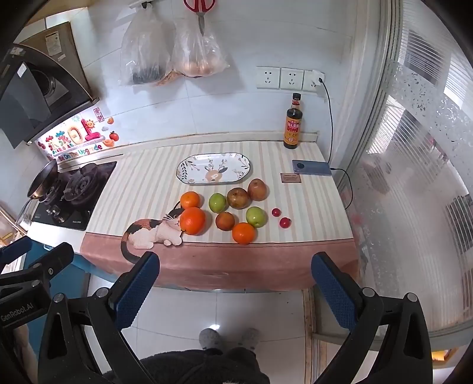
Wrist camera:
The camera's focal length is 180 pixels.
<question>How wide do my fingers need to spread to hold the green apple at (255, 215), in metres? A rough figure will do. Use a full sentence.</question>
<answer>The green apple at (255, 215) measures 0.07m across.</answer>
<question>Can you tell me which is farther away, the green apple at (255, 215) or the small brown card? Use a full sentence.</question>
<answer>Of the green apple at (255, 215) and the small brown card, the camera is farther from the small brown card.</answer>
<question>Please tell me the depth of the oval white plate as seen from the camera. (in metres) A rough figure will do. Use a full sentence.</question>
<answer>Relative to the camera, the oval white plate sits at a depth of 0.69m.</answer>
